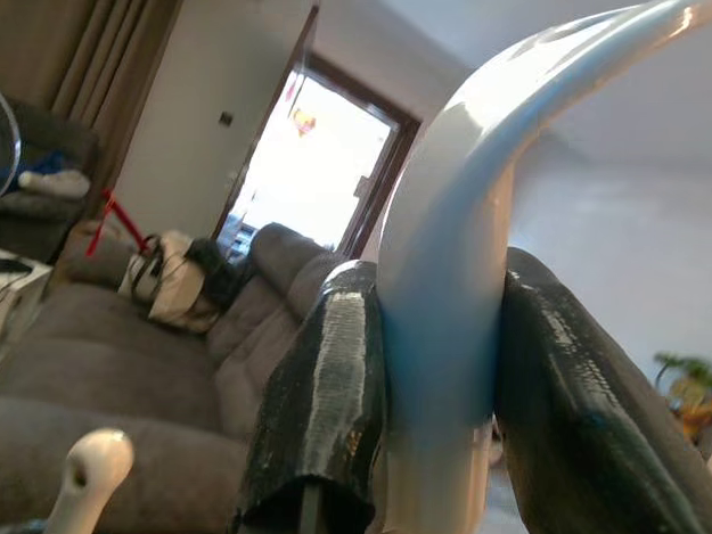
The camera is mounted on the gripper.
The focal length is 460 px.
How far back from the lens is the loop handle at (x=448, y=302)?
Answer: about 7.1 centimeters
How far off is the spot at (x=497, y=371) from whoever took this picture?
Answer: about 7.7 centimeters
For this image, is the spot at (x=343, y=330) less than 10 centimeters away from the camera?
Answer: yes
